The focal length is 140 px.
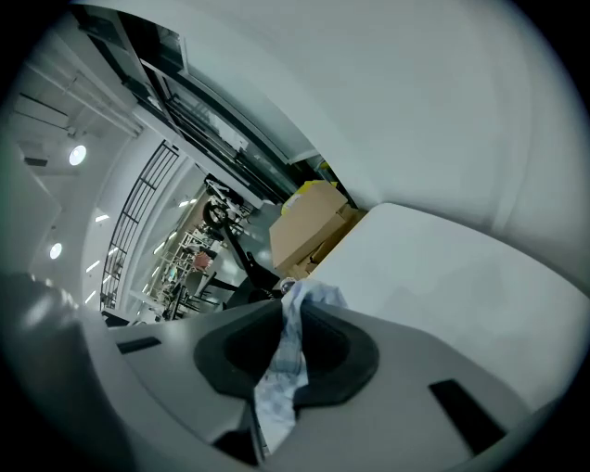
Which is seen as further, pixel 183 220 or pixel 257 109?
pixel 183 220

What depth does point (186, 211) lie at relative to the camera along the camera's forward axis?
3.50 metres

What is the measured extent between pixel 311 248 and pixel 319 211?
108mm

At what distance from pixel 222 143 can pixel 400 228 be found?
2.02m

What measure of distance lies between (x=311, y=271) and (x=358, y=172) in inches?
11.61

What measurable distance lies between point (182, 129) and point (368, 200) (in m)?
3.09

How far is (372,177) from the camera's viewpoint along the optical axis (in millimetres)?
275

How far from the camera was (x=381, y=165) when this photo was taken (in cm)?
23.2

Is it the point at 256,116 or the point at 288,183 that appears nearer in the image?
the point at 256,116

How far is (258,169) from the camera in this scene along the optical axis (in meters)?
1.76

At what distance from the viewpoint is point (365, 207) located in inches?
15.29

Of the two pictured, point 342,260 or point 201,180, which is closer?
point 342,260

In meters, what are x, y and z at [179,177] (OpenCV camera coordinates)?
(-3.227, -1.625, 3.065)

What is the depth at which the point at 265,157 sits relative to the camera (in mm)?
1102

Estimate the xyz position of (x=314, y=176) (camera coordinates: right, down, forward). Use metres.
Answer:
(0.181, -0.562, 1.257)

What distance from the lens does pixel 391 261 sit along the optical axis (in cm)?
23.5

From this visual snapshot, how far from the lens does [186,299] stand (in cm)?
290.3
